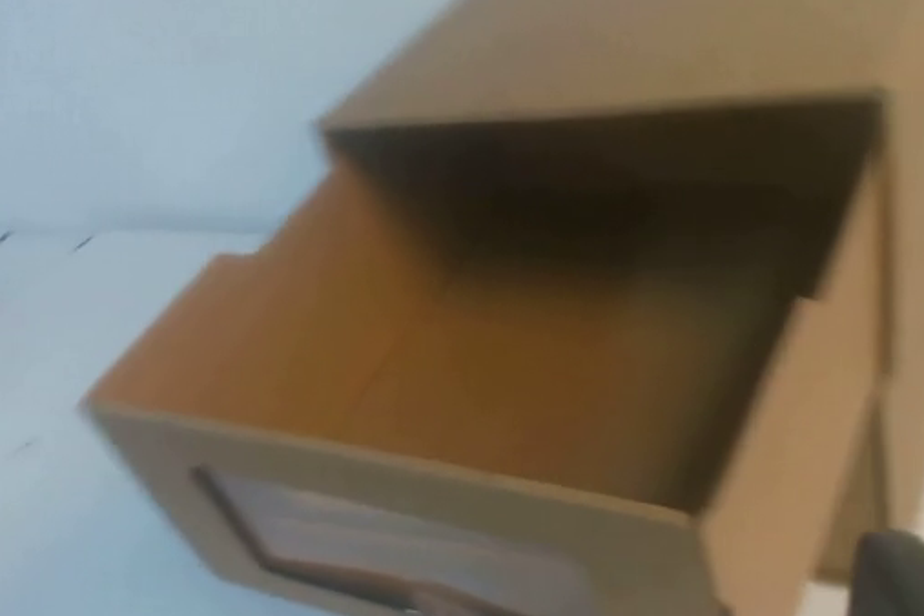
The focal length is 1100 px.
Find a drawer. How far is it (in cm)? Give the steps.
Position in the image: (544, 423)
Opposite edges: (234, 259), (858, 451)
Size in pixels = √((858 - 234)² + (451 - 259)²) = 653 px
Actual size ≈ 29.3 cm
Distance from the camera = focal length × actual size / size in pixels = 1100 × 29.3 / 653 = 49.4 cm
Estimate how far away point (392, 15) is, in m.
0.816
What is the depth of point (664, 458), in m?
0.511
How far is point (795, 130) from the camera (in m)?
0.559
